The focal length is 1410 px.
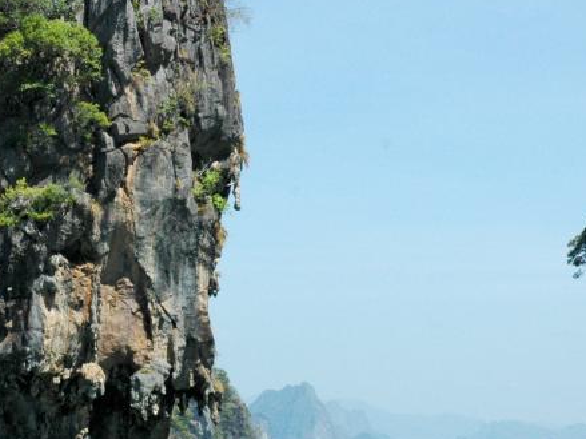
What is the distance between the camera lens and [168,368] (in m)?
39.2

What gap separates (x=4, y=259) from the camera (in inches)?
1497

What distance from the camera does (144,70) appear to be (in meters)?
40.0

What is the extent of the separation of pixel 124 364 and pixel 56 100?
756 cm

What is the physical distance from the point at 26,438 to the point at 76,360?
3.17m

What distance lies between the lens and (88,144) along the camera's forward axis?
38.9 m

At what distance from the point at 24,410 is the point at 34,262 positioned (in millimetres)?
4271

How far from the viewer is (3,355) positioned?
123 feet

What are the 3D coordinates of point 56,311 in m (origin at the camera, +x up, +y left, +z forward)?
(-2.47, 6.33, 37.51)

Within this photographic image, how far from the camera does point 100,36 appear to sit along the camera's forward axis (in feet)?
129

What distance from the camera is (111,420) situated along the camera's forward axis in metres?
39.6

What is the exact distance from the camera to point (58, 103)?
127 feet

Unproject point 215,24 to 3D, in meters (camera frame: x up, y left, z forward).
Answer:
(6.02, 2.40, 43.41)

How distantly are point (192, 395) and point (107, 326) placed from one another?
3.84 meters

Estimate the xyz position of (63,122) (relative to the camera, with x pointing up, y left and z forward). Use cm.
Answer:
(269, 634, 3867)

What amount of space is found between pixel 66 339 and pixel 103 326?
4.33 ft

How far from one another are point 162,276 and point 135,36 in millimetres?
6808

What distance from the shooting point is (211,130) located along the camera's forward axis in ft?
136
